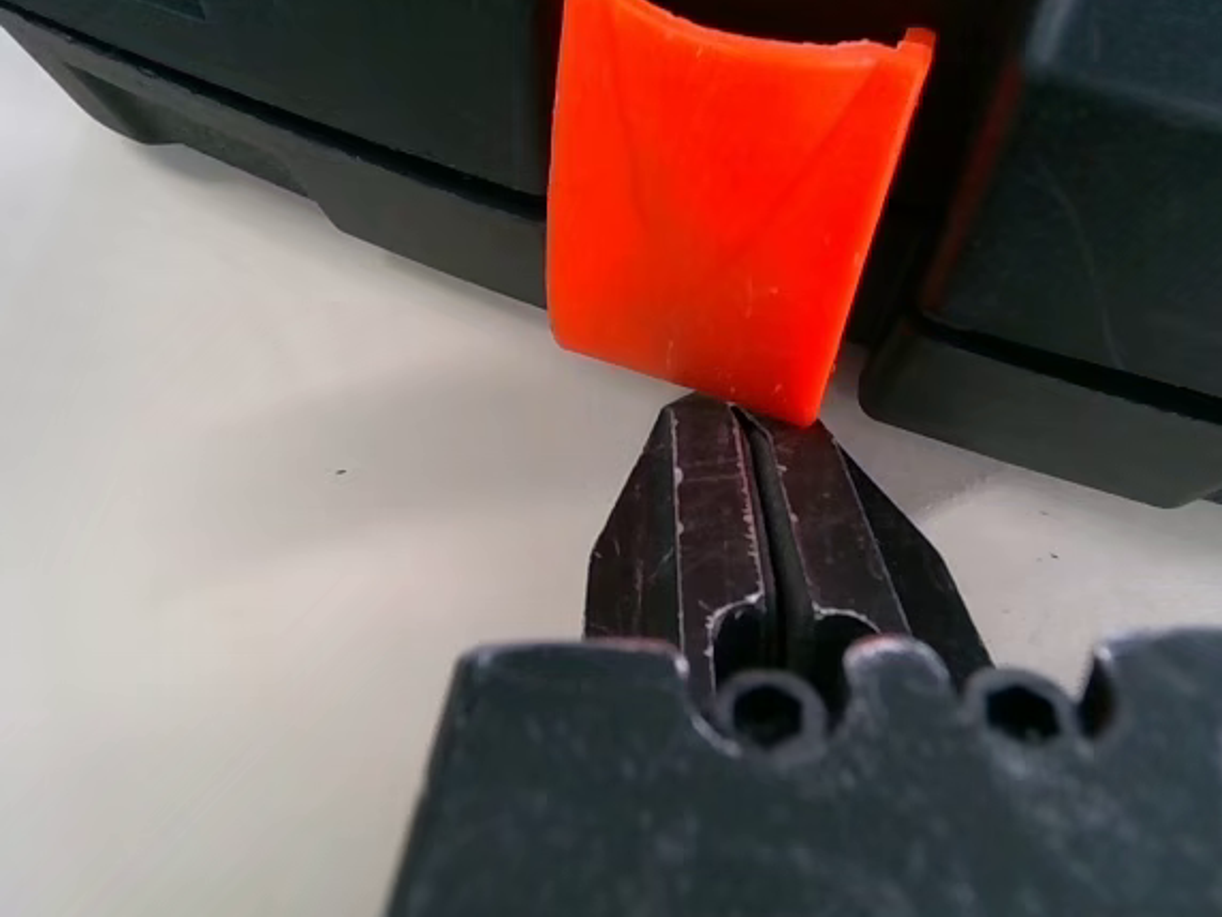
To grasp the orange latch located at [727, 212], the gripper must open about 2.6 centimeters.
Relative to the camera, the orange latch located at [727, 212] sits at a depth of 6.6 centimeters.
